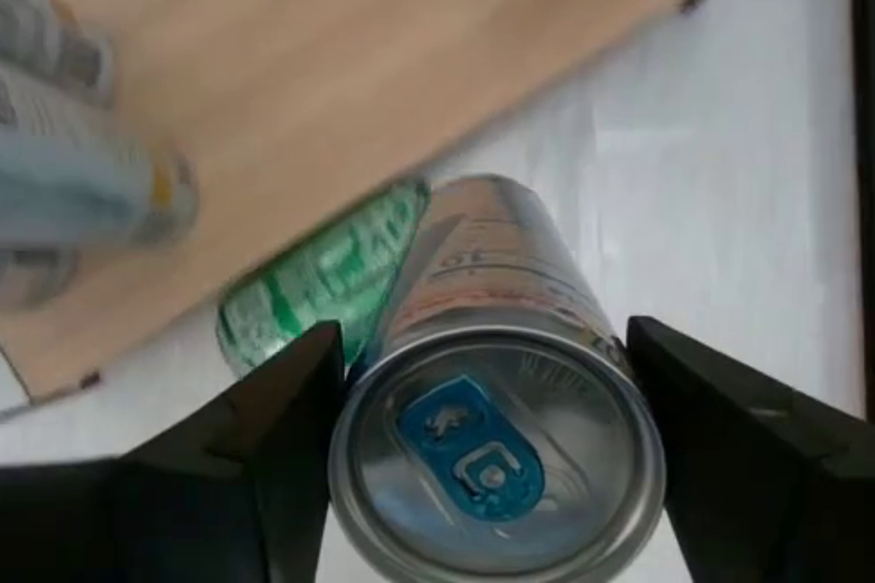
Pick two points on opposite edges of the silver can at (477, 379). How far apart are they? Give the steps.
Physical size ≈ 3.9 cm
Edges: (354, 379), (630, 379)
Size in the image = 630 - 354 = 276 px
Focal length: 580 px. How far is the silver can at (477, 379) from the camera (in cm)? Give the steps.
Depth = focal length · physical size / size in the image = 580 · 3.9 / 276 = 8.2 cm
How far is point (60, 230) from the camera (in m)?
0.194
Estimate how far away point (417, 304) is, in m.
0.093
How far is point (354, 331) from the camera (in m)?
0.262
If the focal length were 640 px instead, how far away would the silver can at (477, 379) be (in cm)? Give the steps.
Depth = focal length · physical size / size in the image = 640 · 3.9 / 276 = 9.0 cm
